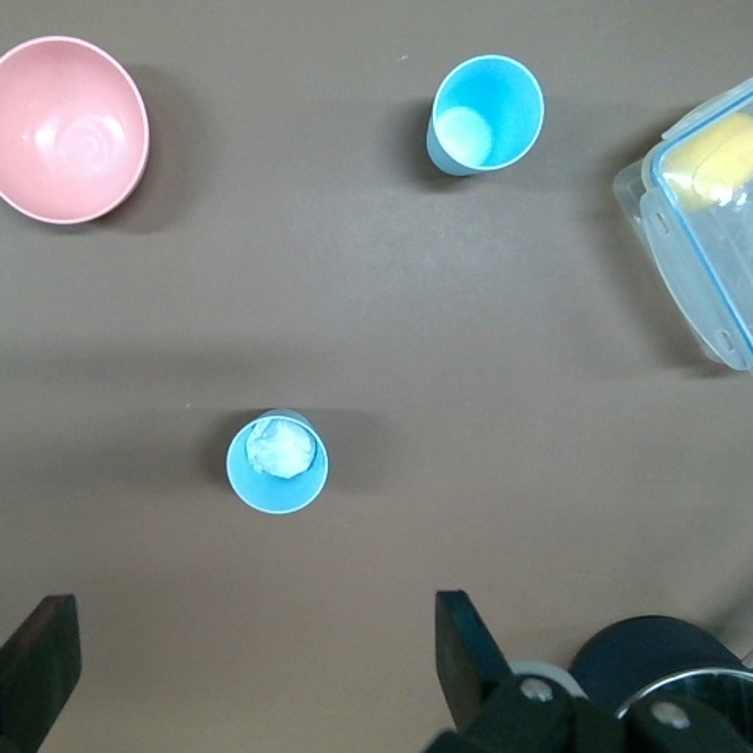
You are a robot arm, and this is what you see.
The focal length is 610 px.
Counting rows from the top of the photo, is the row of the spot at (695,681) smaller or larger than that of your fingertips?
larger
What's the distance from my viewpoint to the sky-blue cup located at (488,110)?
476 mm
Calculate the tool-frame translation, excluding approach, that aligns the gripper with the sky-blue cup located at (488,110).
right by 164 mm; up by 234 mm
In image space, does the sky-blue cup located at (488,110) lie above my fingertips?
yes
